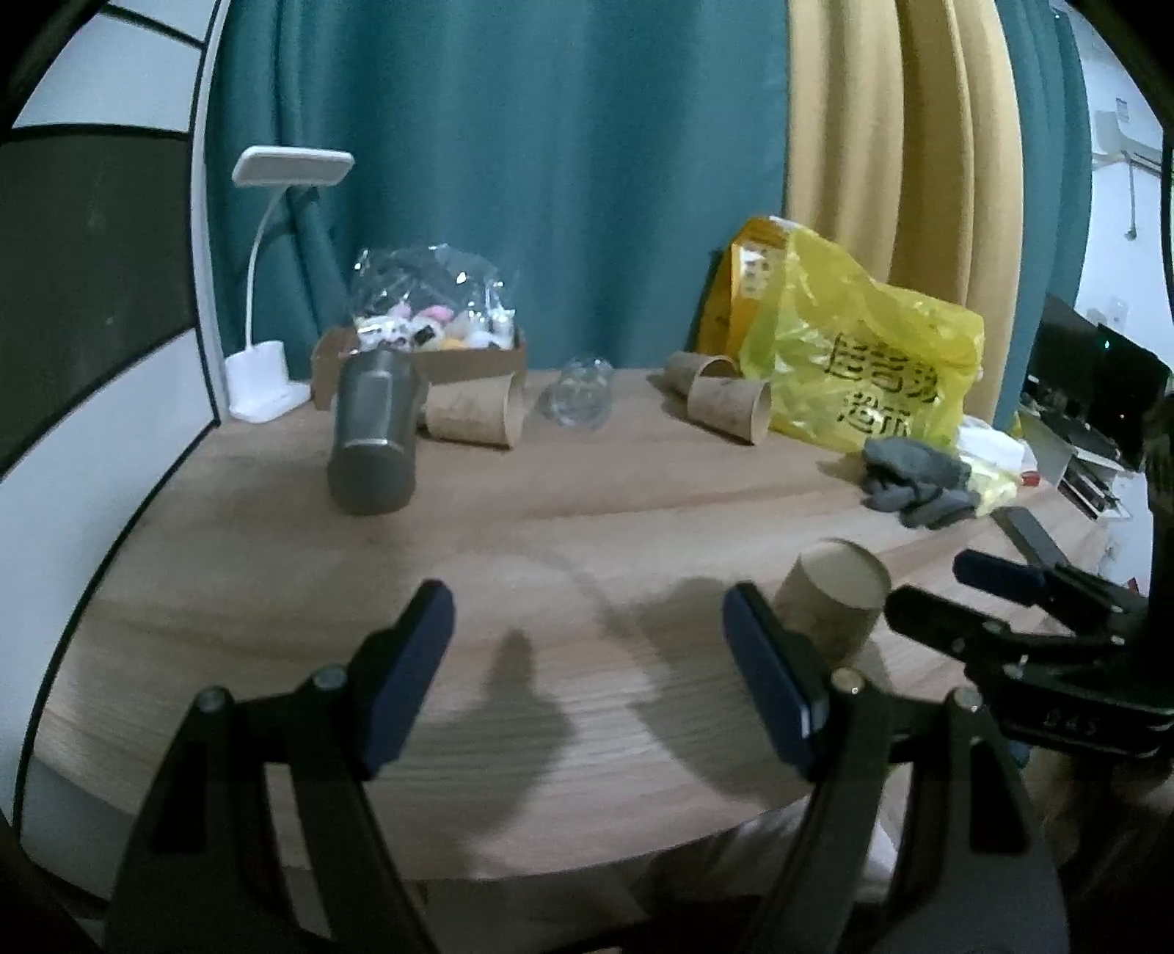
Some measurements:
* **range the paper cup at x=731, y=405 to the yellow bag at x=858, y=359:** 19.3 centimetres
* **the paper cup at x=731, y=405 measured width:** 5.9 centimetres
